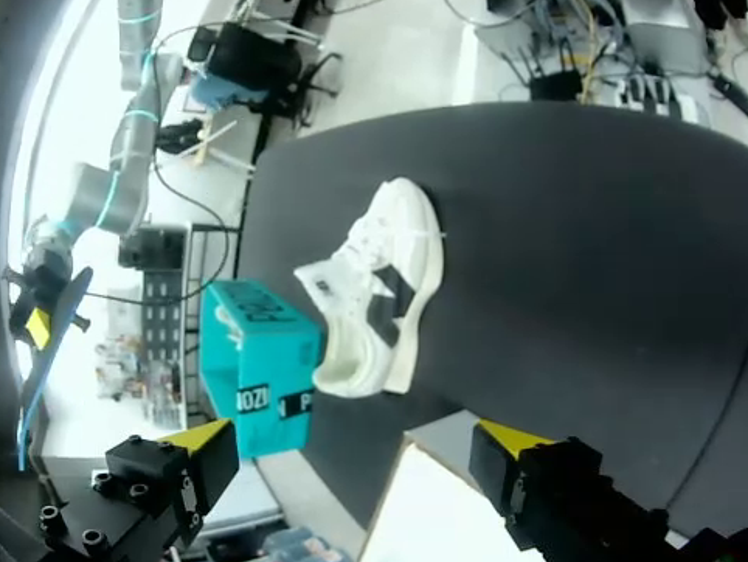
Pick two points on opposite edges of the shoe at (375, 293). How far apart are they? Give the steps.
Physical size ~ 23.4 cm
Endpoints: (362, 216), (392, 392)
Size in pixels = sqrt((392 - 362)**2 + (392 - 216)**2) = 179 px
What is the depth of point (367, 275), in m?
0.377
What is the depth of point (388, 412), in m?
0.466
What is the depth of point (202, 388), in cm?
342.3
